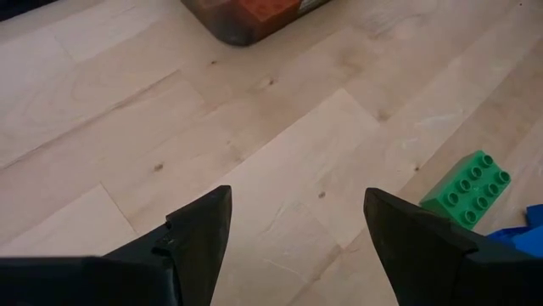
What horizontal-and-vertical displacement aligns the gripper with the blue block at (529, 229)? Translate 168 millimetres to the right and 58 millimetres down.
does the tool need to go right to center on the flat green block at (467, 189)
Return a boolean. True
From the tips of the fingers, how far forward along the approach axis is the blue block at (529, 229)? About 66 millimetres.
